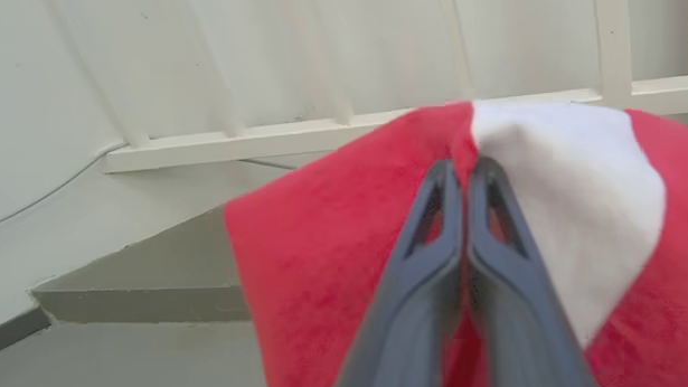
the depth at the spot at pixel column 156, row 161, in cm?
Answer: 99.1 cm
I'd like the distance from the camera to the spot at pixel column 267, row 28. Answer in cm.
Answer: 104.6 cm
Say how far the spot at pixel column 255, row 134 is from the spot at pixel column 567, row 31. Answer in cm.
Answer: 55.3 cm
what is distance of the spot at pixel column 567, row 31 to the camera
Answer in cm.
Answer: 87.0 cm
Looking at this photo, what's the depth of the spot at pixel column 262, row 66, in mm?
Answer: 1098 mm
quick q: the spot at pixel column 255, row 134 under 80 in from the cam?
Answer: yes
